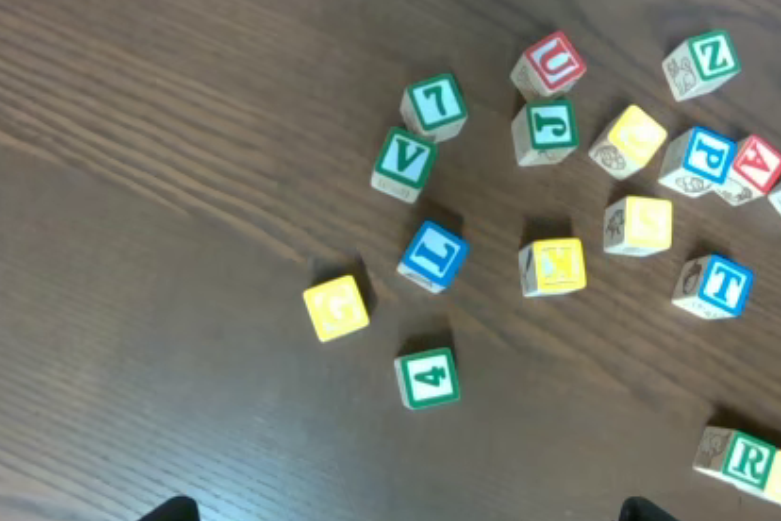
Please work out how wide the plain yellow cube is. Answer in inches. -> ~1.5 inches.
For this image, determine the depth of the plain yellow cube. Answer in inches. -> ~14.3 inches.
